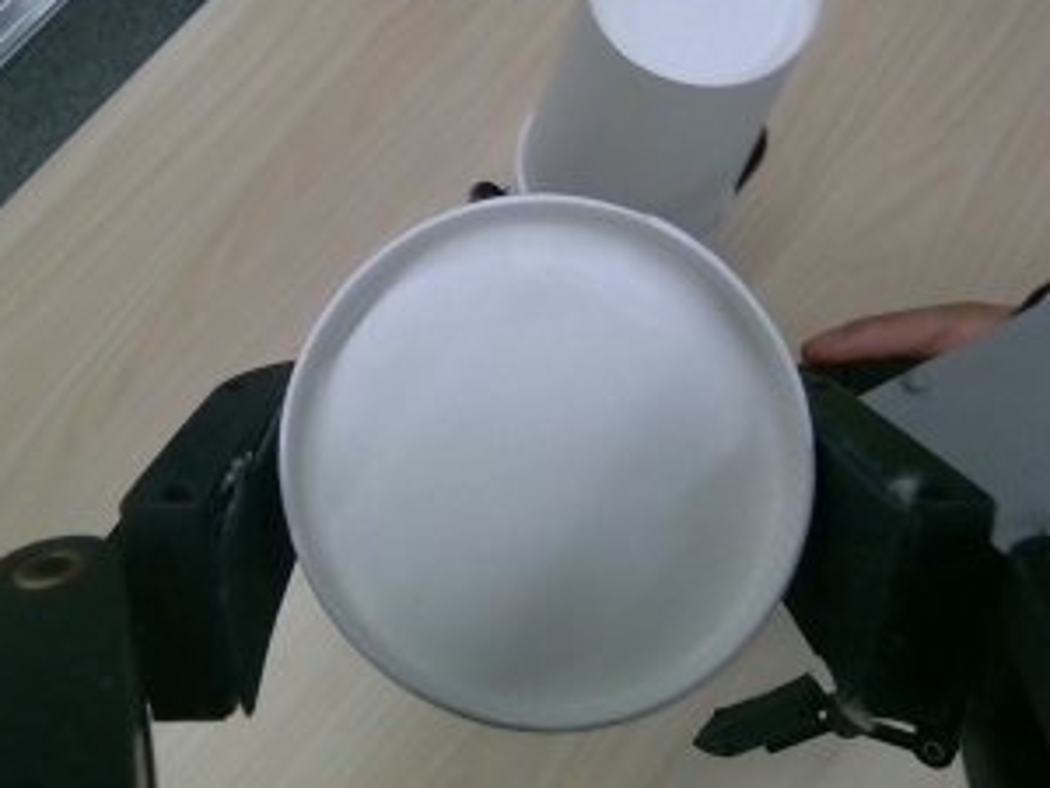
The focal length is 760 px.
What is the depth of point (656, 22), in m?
0.176
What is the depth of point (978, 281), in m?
0.362
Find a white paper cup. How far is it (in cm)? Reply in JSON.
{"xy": [691, 15], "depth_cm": 17.6}
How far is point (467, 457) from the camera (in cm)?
8.6
